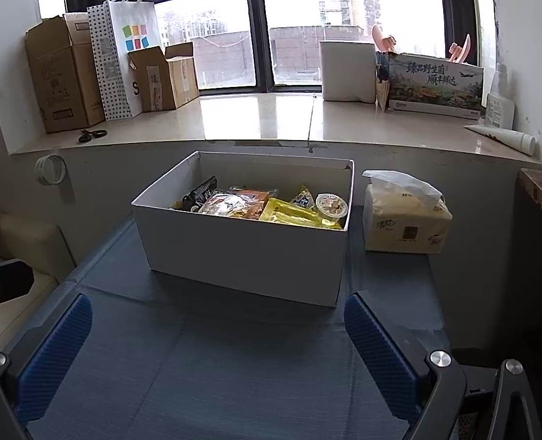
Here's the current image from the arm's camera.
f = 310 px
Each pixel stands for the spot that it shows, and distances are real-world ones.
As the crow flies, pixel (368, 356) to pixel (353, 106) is 811 millimetres.
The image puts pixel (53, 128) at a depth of 825 millimetres.
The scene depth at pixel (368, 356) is 90 millimetres.
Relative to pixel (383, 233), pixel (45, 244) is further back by 305 millimetres.
